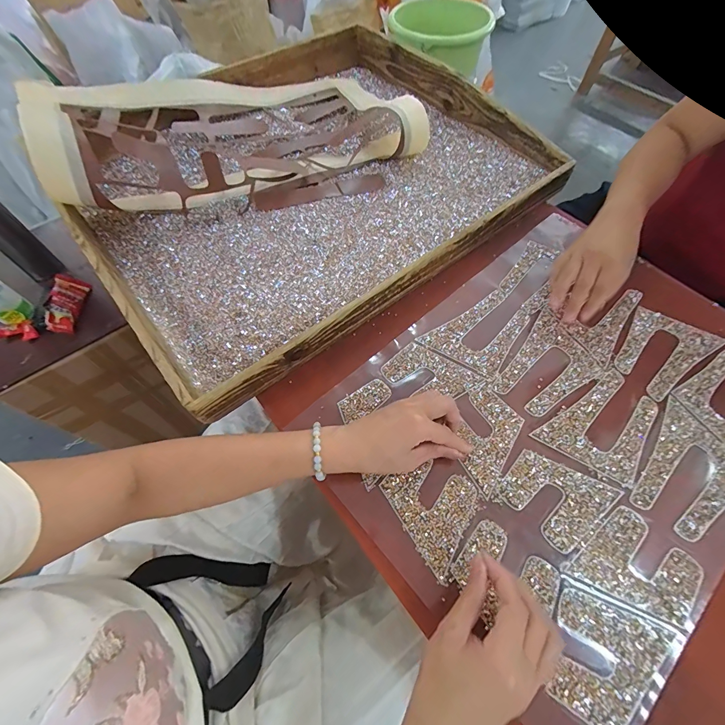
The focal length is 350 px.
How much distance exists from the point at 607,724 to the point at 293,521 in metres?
0.408

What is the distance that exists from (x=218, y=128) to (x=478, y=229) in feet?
1.716

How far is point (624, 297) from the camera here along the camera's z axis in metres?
0.500

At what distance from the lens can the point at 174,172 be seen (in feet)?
1.646

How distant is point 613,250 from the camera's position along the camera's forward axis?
439 millimetres

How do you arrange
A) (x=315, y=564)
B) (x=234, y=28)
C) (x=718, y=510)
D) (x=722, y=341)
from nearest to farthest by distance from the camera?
(x=718, y=510)
(x=722, y=341)
(x=315, y=564)
(x=234, y=28)

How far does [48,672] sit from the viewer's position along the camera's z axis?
0.578 feet

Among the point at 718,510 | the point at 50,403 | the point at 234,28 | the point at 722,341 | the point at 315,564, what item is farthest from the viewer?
the point at 234,28

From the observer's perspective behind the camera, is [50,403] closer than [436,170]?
No

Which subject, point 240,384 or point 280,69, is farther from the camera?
point 280,69

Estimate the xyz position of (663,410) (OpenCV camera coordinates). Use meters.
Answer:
(0.365, 0.058, 0.423)

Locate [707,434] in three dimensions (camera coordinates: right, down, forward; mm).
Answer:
(402, 84, 407)

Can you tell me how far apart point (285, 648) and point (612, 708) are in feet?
1.063

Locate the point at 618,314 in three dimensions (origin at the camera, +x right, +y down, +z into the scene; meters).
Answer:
(0.360, -0.068, 0.490)

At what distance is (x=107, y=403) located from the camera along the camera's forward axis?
2.575 ft

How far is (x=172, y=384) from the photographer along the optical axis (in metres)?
0.387

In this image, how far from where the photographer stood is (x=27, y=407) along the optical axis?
2.220 feet

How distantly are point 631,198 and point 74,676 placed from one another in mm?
703

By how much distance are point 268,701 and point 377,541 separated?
0.683 ft

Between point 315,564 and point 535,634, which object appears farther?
point 315,564

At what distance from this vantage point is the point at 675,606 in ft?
1.087

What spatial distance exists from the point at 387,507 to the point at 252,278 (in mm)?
365

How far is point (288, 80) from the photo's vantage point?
2.452 ft
